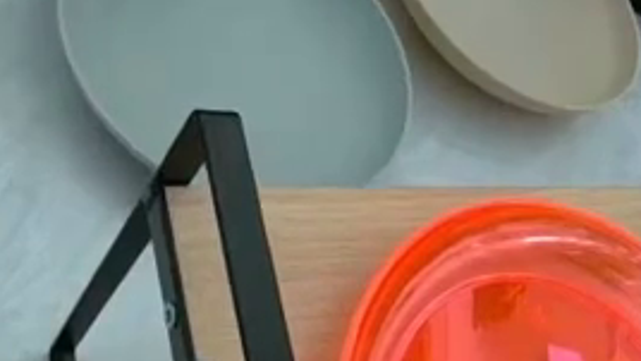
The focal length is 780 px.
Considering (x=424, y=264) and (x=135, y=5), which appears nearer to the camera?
(x=424, y=264)

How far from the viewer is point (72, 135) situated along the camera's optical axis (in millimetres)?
359

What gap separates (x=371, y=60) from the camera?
1.503 ft

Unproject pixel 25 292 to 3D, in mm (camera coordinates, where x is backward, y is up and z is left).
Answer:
(-312, -47, 124)

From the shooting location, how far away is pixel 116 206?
35.2cm

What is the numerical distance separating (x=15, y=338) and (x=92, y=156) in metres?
0.096

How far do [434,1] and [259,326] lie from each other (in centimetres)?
40.2

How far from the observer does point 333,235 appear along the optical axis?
0.213 metres

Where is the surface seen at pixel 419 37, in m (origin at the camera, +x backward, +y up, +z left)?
(-0.508, 0.089, -0.061)

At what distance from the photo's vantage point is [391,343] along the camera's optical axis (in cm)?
19.4

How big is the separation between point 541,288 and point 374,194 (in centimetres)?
5.7

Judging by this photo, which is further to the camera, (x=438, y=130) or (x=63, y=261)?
(x=438, y=130)

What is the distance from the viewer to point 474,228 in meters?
0.218

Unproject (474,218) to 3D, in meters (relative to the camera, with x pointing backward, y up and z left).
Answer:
(-0.219, -0.011, -0.042)

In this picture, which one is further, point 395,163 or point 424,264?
point 395,163

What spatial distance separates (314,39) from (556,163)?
0.175 metres

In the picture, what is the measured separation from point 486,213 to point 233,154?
8.4cm

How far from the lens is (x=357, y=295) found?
20.7 cm

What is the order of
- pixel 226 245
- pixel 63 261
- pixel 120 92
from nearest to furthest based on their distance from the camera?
pixel 226 245, pixel 63 261, pixel 120 92

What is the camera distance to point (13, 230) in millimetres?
322

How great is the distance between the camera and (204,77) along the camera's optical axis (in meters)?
0.412

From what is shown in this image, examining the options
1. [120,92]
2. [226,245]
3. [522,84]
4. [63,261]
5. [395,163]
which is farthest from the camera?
[522,84]
